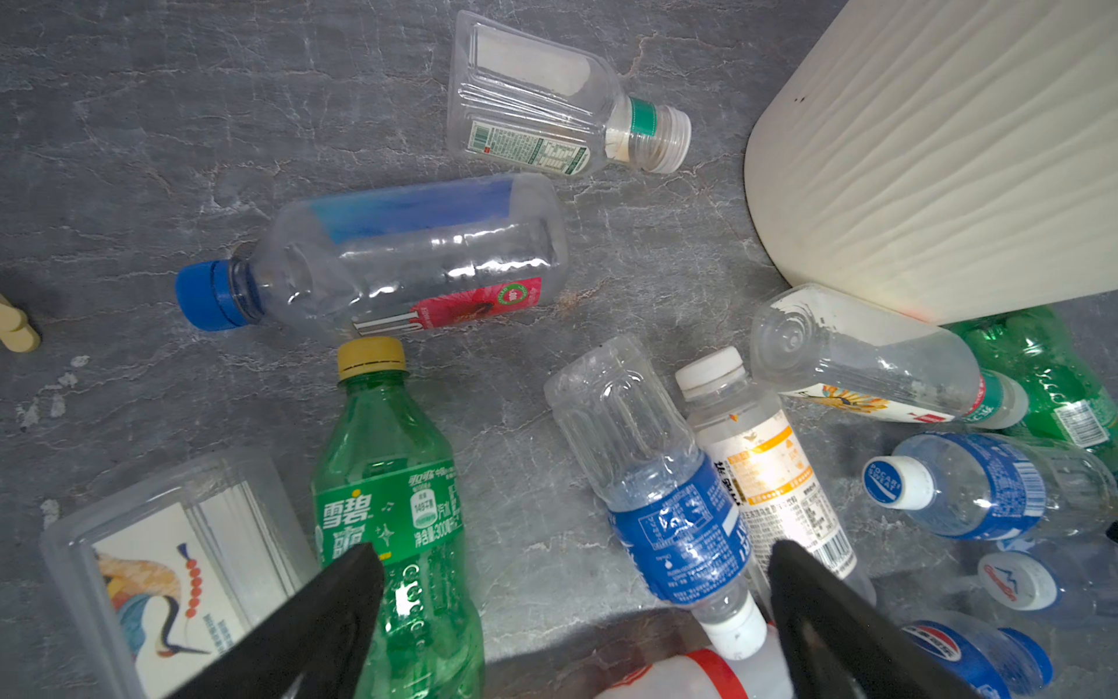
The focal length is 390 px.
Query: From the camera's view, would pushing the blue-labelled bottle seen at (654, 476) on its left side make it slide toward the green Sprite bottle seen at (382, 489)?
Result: no
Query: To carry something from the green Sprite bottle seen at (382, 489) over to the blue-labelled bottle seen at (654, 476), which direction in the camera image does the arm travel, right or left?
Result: right
